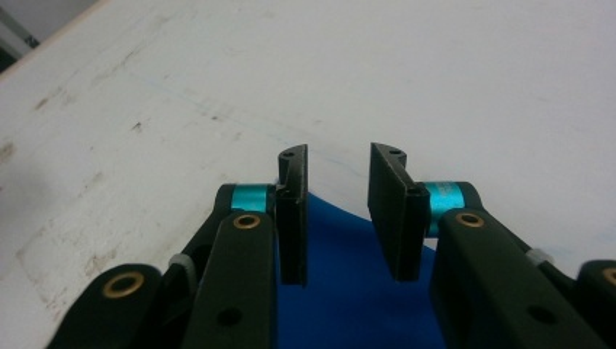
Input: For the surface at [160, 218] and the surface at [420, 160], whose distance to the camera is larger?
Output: the surface at [160, 218]
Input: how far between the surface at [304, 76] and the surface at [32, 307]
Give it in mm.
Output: 223 millimetres
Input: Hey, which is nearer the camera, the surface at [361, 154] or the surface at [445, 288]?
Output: the surface at [445, 288]
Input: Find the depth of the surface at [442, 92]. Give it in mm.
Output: 183 millimetres
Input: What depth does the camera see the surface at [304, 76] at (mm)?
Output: 228 millimetres
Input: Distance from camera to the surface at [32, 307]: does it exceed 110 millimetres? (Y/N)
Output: Y
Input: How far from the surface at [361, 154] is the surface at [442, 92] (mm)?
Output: 62 millimetres
